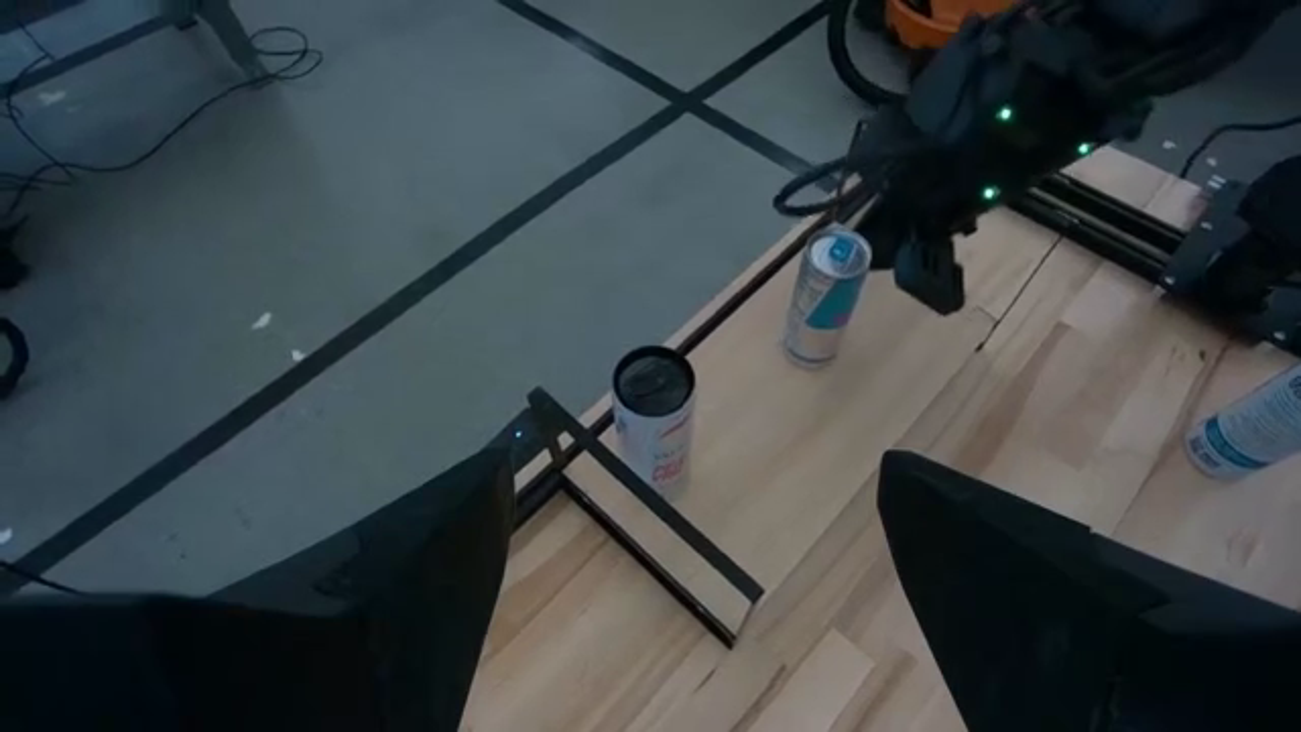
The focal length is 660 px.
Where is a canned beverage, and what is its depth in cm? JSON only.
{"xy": [838, 253], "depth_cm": 53.4}
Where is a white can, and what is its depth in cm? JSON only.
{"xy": [1241, 440], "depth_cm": 55.9}
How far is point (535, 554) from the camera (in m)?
0.577
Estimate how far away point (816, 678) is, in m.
0.520
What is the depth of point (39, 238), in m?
1.927
